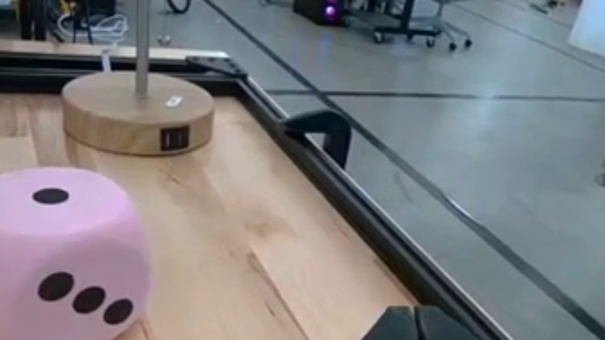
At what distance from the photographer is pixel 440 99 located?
3.82 metres

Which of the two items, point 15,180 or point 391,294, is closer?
point 15,180

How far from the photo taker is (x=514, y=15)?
6.04m

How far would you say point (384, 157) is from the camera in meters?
2.85

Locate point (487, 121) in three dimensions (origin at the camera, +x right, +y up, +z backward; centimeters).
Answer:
(114.1, 29.8, -356.4)

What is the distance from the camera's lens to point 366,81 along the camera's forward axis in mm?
3872

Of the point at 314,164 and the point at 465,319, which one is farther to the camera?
the point at 314,164

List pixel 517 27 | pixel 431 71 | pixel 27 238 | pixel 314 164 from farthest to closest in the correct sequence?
pixel 517 27, pixel 431 71, pixel 314 164, pixel 27 238

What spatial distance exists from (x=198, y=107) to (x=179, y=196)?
12.7cm

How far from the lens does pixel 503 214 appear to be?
8.173 ft

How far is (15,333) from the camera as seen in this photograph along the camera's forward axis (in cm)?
29.0

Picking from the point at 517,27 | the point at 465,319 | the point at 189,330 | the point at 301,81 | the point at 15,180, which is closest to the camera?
the point at 15,180

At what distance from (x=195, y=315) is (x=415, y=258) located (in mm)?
170

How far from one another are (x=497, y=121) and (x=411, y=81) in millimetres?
715

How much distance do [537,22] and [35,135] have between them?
19.941 feet

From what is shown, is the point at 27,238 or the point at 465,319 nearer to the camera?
the point at 27,238

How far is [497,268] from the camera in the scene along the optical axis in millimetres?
2103

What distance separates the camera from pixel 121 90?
1.957 feet

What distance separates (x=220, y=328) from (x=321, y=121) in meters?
0.31

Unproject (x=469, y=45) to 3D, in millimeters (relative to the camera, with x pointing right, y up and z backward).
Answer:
(1492, 1101, -5229)

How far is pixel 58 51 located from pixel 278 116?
0.28 meters

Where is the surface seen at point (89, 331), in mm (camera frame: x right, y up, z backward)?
(-113, -87, -316)

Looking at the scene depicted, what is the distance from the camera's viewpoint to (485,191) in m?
2.67
